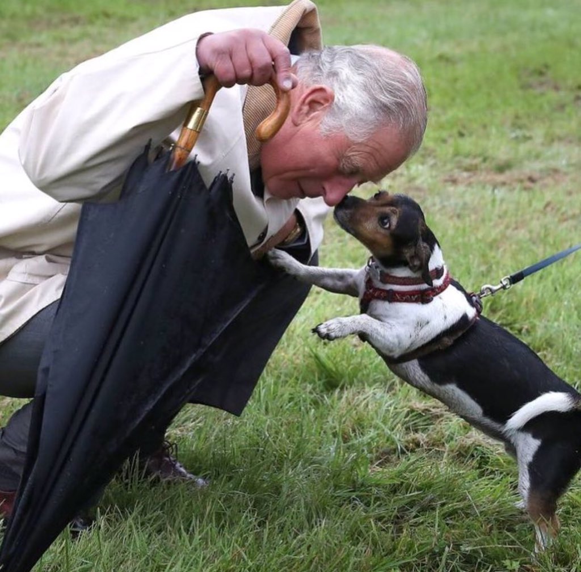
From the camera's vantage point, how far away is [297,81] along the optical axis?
2156mm

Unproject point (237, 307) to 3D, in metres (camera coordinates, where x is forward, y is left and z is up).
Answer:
(2.28, 0.13, -0.05)

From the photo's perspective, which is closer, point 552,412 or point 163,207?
point 163,207

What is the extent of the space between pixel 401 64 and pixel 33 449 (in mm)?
1251

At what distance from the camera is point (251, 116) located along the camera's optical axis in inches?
92.8

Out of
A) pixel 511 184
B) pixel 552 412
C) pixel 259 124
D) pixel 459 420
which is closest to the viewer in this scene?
pixel 259 124

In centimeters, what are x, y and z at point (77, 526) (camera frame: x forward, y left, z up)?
(250, 56, -63)

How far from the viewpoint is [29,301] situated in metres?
2.41

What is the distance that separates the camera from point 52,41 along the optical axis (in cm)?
1080

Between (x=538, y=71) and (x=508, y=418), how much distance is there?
25.5 feet

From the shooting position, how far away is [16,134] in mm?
2549

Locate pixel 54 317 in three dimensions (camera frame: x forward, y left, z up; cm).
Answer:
(215, 53, -7)

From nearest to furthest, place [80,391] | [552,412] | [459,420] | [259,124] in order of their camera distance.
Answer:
[80,391] → [259,124] → [552,412] → [459,420]

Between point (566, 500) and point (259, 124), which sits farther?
point (566, 500)

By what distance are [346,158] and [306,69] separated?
238mm

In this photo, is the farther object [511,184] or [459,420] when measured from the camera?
[511,184]

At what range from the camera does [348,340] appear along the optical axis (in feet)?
12.6

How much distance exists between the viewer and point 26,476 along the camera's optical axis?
1995mm

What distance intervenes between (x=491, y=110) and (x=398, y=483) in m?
5.82

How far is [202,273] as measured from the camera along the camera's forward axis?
2127 mm

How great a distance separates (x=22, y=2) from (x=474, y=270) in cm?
998

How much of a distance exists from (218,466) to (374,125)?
1.20 meters

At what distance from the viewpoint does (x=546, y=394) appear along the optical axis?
109 inches
